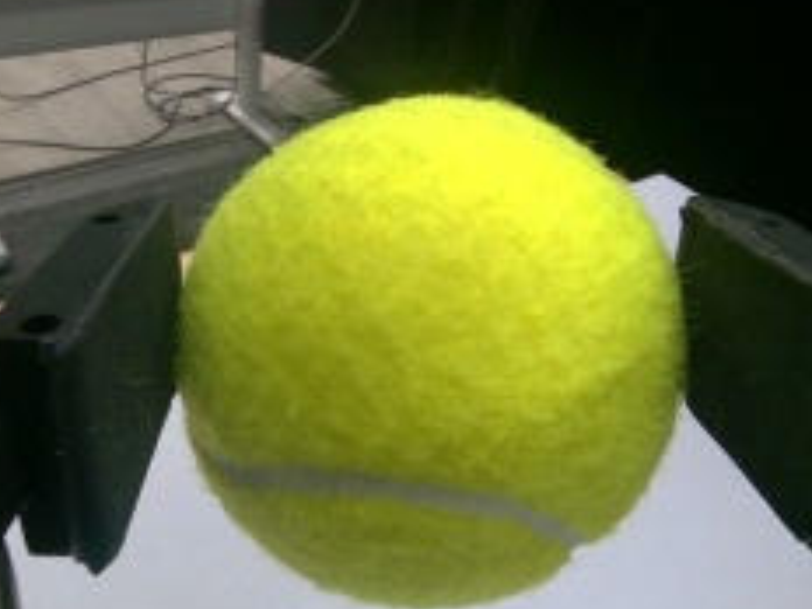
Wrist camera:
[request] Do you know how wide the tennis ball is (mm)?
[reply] 55 mm
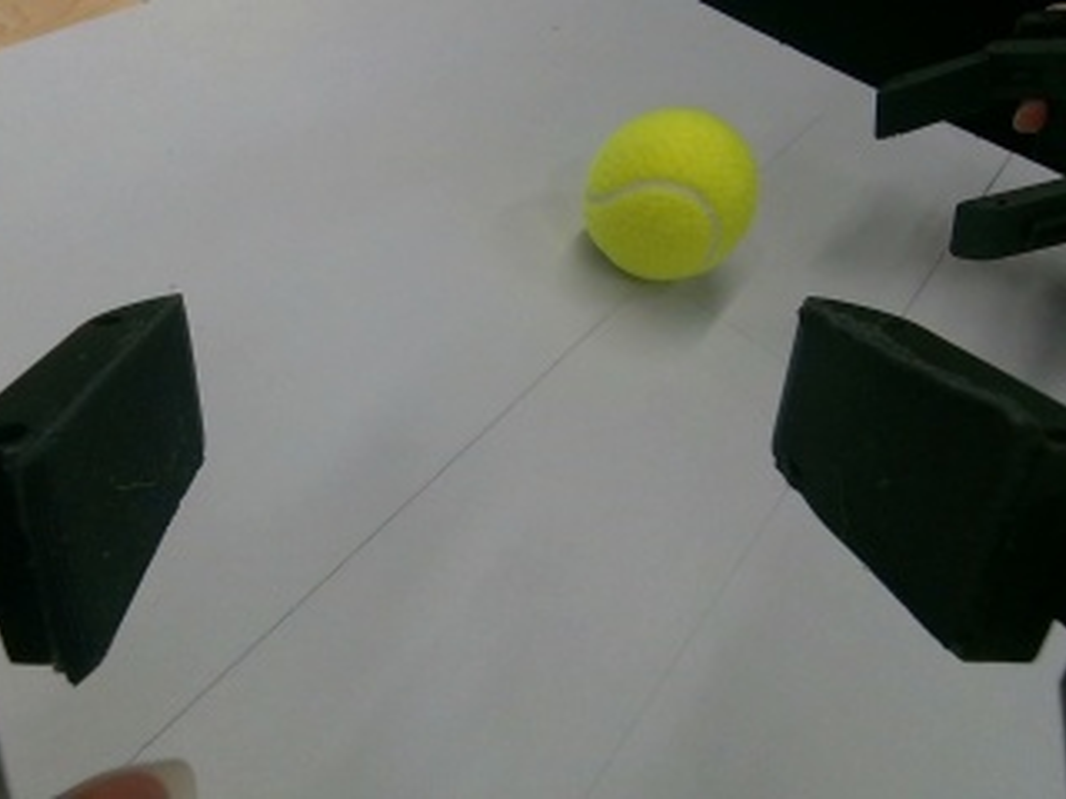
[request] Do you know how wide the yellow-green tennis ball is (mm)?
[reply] 63 mm
